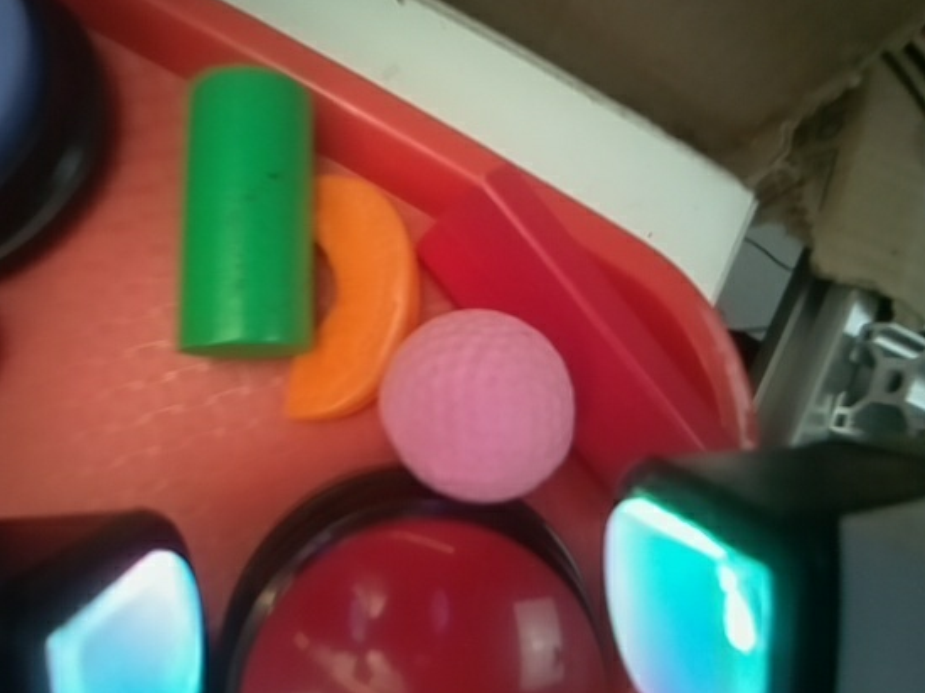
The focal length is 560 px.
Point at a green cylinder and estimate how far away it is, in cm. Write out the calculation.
Pixel: (248, 253)
Edge pixels: (184, 212), (310, 212)
Span in pixels = 310 − 184 = 126 px
Real span ≈ 2.7 cm
Distance from the camera = focal length × real span ÷ span in pixels = 560 × 2.7 ÷ 126 = 12.0 cm
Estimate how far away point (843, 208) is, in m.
0.153
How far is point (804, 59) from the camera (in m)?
0.139
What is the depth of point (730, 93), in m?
0.159
